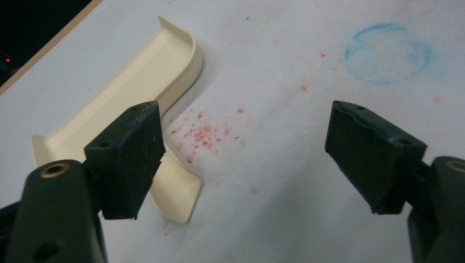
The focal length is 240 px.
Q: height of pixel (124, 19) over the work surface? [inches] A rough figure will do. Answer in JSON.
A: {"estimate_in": 0}
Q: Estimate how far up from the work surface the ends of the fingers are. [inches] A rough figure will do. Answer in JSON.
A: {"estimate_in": 2}
